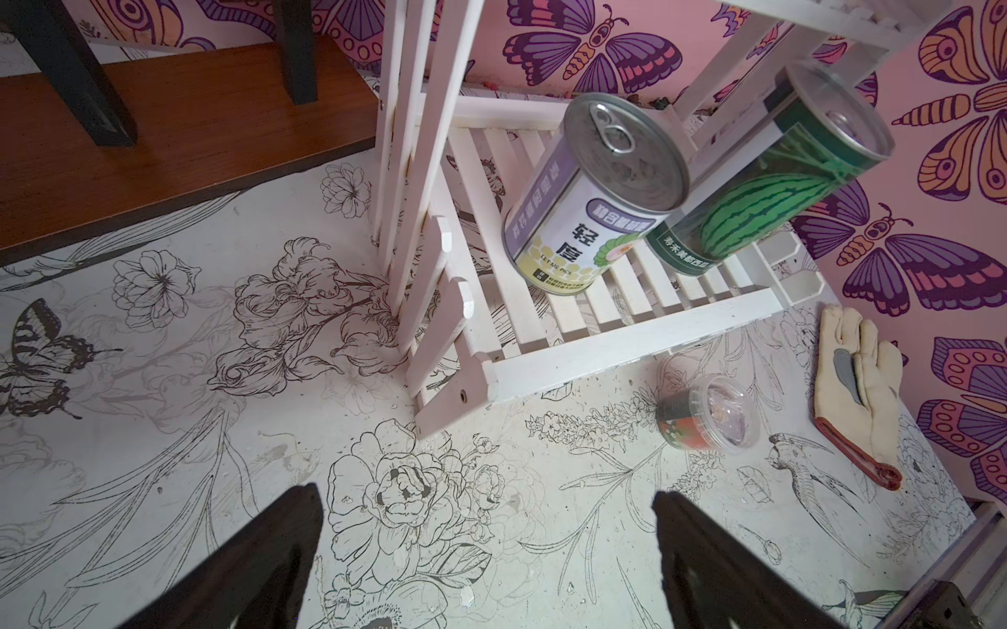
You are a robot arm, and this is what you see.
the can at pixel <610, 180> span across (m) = 0.06
